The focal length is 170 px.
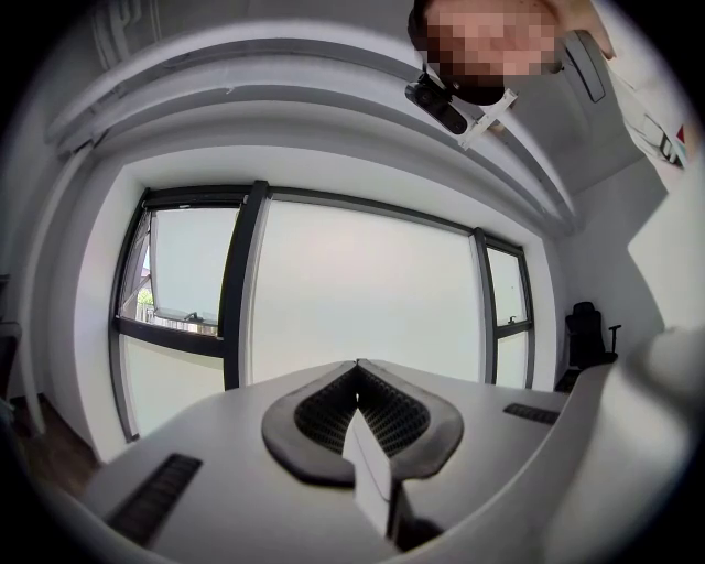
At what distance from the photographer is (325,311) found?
32.84 inches

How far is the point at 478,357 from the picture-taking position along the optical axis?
1045 millimetres

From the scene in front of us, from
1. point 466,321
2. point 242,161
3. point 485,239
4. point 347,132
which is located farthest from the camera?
point 485,239

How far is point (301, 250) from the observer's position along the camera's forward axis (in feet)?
2.84

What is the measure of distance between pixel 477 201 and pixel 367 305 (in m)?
0.99

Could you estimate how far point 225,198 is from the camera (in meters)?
0.75

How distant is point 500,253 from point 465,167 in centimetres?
94.1

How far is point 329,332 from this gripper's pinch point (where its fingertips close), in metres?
0.75

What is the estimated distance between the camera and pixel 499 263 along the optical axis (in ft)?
4.19

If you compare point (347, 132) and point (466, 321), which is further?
point (466, 321)

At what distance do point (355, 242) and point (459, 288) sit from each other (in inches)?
32.88

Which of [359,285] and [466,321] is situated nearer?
[359,285]

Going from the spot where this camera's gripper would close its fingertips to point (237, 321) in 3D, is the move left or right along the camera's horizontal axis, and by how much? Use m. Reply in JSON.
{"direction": "left", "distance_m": 0.524}

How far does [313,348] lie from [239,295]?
16.92 inches

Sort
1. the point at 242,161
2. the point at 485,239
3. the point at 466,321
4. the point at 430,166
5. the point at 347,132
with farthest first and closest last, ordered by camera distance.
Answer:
the point at 485,239
the point at 466,321
the point at 430,166
the point at 347,132
the point at 242,161

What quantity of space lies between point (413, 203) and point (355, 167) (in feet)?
1.54

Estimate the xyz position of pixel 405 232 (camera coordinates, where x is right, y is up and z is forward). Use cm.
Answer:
(34.8, 32.7, 107.1)

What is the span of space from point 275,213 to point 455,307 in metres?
1.32

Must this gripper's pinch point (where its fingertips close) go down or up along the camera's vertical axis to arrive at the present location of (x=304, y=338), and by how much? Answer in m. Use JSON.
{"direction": "down", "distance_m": 0.231}

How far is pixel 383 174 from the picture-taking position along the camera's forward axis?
77.4 cm

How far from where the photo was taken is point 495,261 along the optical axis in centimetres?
125.8

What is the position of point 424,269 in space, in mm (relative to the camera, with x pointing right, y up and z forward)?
(465, 80, 1050)

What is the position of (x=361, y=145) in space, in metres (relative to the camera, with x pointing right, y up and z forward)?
(0.038, 0.687, 0.706)

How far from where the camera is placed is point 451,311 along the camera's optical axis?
104.6 centimetres

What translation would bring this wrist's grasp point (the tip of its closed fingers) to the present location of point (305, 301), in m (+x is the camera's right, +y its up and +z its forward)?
(-0.253, -0.048, 0.709)

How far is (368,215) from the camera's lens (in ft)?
3.36

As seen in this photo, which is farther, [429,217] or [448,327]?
[429,217]
